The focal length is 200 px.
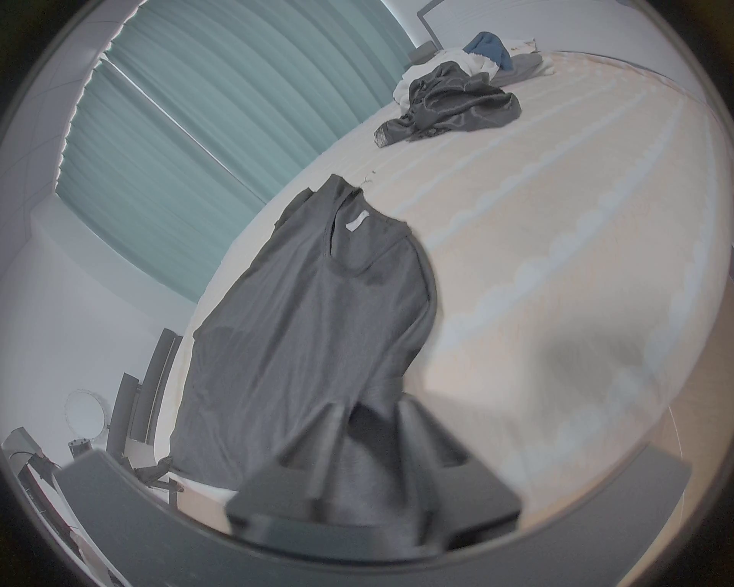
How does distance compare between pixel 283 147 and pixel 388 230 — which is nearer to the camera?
pixel 388 230

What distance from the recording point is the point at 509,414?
0.07m

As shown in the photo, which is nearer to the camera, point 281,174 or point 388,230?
point 388,230

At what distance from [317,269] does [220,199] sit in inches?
71.69

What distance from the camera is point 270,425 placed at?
0.445 feet

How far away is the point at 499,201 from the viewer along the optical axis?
0.13m

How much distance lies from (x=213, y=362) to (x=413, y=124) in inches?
22.78

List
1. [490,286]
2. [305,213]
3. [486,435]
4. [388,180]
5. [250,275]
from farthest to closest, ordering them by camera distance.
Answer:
[250,275] > [305,213] > [388,180] > [490,286] > [486,435]

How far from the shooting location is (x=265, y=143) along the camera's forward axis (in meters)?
1.16

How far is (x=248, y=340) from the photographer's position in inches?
9.37

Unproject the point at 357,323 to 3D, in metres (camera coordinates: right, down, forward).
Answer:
(-0.007, 0.021, 0.144)

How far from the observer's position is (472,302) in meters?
0.11

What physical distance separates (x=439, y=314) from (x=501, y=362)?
45 mm

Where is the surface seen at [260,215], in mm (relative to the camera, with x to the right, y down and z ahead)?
(-649, -481, 1073)

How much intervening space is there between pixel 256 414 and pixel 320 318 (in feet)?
0.37

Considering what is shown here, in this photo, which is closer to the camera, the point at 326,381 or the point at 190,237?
the point at 326,381

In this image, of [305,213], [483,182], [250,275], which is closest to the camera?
[483,182]

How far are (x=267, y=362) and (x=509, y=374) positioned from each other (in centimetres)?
20.7

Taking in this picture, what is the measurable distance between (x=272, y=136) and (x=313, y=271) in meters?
1.59

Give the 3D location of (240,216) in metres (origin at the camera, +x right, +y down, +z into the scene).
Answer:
(-1.121, -0.693, 1.507)

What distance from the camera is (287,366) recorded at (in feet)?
0.55

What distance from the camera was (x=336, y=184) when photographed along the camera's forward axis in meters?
0.29

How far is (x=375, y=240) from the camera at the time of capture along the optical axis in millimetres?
187
